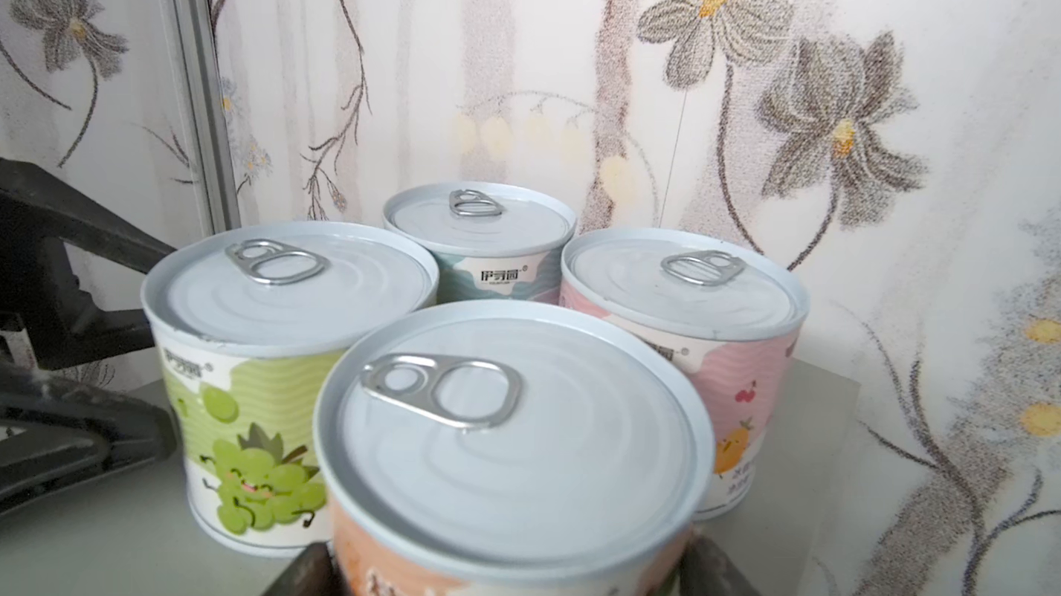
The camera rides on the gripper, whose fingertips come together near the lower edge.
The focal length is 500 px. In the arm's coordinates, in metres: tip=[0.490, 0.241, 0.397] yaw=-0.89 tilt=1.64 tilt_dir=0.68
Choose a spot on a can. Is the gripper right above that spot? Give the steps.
Can: pixel (514, 439)
Spot straight below the gripper: (501, 571)
Gap right in the image ≈ 0.001 m
Gap up in the image ≈ 0.008 m
Image right, in the arm's axes = (cos(yaw), sin(yaw)) = (cos(-0.89), sin(-0.89)) = (0.629, -0.777)
Image up, in the arm's axes = (-sin(yaw), cos(yaw)) = (0.777, 0.629)
Move = gap right × image right + gap up × image up = 0.001 × (0.629, -0.777) + 0.008 × (0.777, 0.629) = (0.007, 0.004) m
Goal = tip + move = (0.490, 0.241) + (0.007, 0.004) = (0.497, 0.245) m
Length of the move = √(0.007² + 0.004²) = 0.008 m
Lined up (within 0.02 m)? 0.008 < 0.02, so yes
